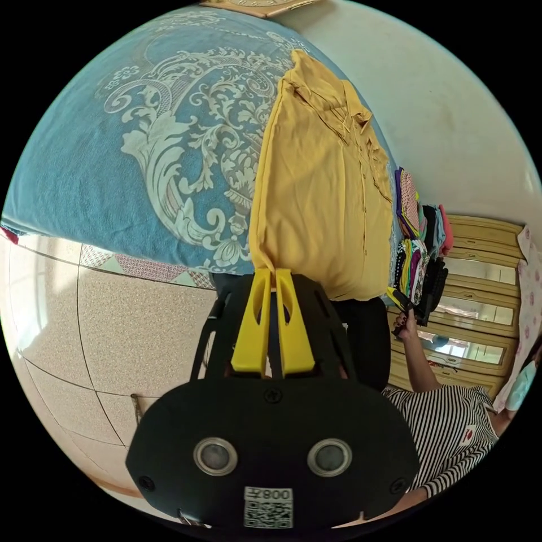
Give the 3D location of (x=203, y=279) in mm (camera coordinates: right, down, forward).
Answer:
(-434, 17, 946)

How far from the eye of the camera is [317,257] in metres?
0.329

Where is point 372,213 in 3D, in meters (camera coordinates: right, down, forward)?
(0.421, -0.265, 0.557)

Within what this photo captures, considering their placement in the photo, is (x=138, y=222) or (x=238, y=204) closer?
(x=138, y=222)

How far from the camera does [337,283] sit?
1.389 feet

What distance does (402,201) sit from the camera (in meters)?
0.942

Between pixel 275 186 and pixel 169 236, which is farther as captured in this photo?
pixel 275 186

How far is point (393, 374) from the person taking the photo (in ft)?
5.268

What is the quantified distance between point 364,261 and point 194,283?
0.910 meters

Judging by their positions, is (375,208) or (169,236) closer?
(169,236)

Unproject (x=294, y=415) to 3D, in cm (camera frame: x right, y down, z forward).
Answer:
(0.8, 4.7, 4.1)

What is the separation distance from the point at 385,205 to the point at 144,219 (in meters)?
0.988

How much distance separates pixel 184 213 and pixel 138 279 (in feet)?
2.692

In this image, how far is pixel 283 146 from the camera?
24.3 centimetres

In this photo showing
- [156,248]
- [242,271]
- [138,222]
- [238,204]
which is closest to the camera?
[138,222]

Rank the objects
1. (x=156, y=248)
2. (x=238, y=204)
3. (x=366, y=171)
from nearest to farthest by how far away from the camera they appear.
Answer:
(x=156, y=248) → (x=238, y=204) → (x=366, y=171)

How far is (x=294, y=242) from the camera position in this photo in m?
0.277

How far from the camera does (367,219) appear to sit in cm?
51.7

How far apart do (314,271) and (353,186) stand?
361 millimetres

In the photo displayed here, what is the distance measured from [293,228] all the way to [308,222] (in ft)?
0.169

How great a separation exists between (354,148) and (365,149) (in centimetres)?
14.2

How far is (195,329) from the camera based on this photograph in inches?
36.97

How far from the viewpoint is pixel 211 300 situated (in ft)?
3.256
